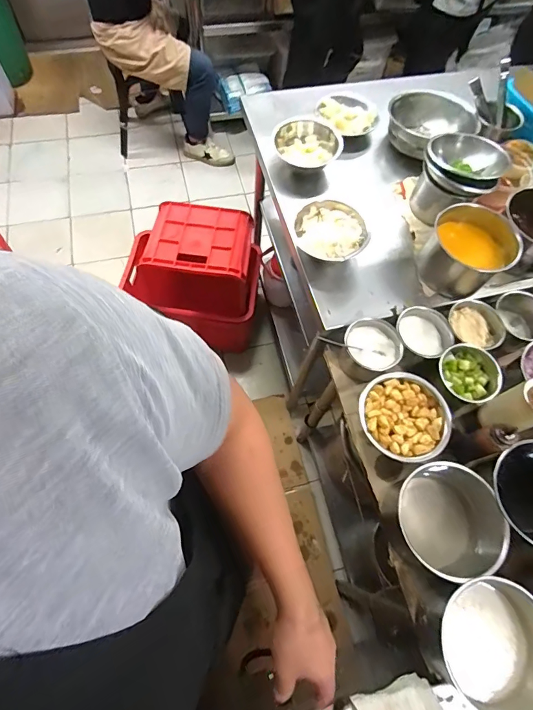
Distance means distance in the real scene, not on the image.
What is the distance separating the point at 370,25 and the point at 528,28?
73.4 centimetres

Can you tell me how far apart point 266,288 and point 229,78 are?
4.009ft

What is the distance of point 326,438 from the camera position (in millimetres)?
1287

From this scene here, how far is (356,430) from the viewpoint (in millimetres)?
782

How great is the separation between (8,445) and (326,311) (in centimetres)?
72.8

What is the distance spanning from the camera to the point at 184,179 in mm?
1932

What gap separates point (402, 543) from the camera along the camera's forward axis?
2.267 ft

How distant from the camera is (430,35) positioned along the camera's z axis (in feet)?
5.40

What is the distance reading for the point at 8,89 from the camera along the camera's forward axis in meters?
1.90

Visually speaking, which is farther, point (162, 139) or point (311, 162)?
point (162, 139)

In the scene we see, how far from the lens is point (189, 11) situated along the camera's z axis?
5.548ft

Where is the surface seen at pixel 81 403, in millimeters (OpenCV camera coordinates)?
(-76, 20, 160)

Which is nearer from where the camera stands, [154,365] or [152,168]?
[154,365]

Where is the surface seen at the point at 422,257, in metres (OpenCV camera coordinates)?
(0.338, -0.213, 0.859)

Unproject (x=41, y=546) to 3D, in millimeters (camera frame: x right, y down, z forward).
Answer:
(-86, 73, 150)

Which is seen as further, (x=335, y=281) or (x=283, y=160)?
(x=283, y=160)

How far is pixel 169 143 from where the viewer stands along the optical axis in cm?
193.8

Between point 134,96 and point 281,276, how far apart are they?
134.4cm

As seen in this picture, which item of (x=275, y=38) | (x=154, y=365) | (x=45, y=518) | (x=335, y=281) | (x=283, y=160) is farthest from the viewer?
(x=275, y=38)

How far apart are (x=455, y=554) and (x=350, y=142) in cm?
94.7

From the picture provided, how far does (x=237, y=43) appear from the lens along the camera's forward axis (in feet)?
5.66

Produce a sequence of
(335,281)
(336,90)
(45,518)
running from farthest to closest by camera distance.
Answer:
(336,90)
(335,281)
(45,518)

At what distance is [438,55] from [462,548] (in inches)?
78.25
